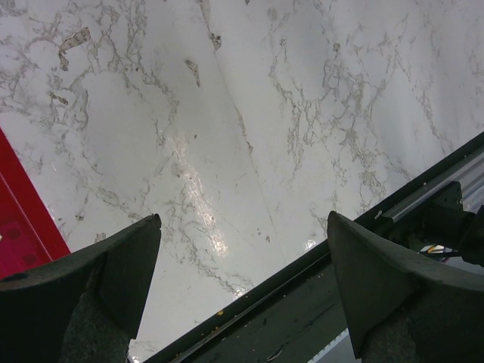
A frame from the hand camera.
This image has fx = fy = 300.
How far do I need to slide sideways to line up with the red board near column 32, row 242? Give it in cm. left: 16.6
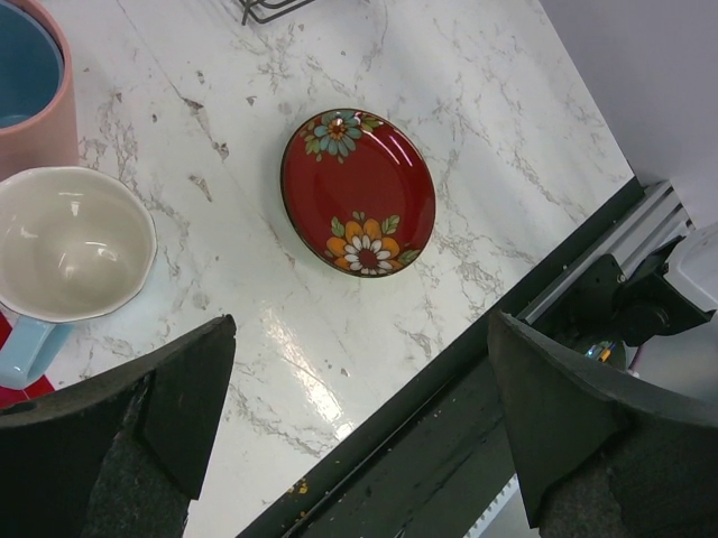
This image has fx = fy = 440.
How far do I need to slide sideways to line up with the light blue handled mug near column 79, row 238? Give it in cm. left: 19.7
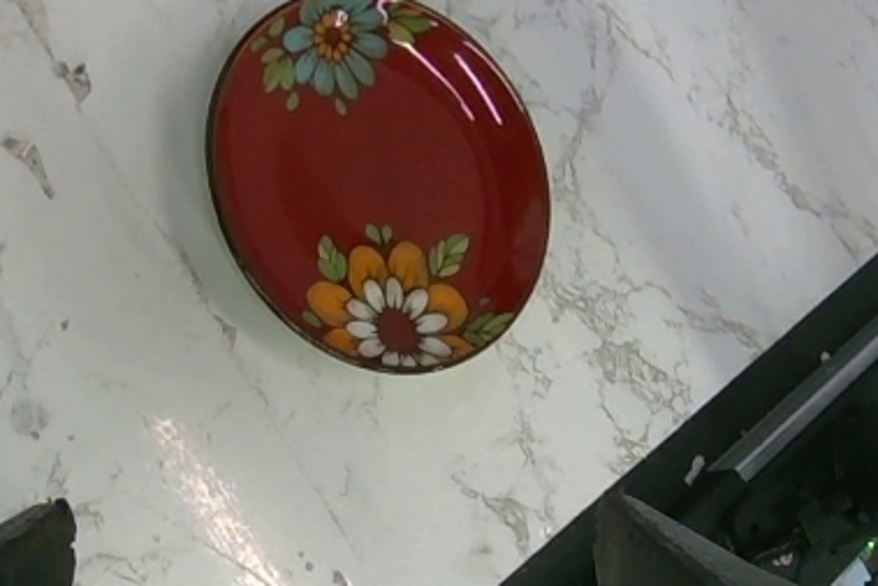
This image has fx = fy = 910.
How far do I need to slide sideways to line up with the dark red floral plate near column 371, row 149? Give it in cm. right: 1.4
